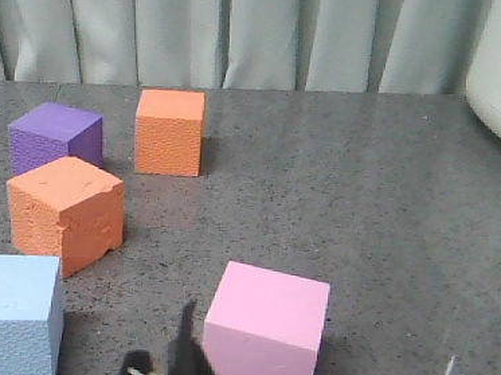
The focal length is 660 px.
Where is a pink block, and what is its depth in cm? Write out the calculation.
Position in the image: (266, 315)
Opposite edges: (204, 328), (315, 354)
Apparent size = √((315 - 204)² + (354 - 328)²) = 114 px
True size ≈ 6.0 cm
Distance = focal length × true size / apparent size = 660 × 6.0 / 114 = 34.7 cm
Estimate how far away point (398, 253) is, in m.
0.52
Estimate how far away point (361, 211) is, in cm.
57.4
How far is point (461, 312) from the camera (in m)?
0.47
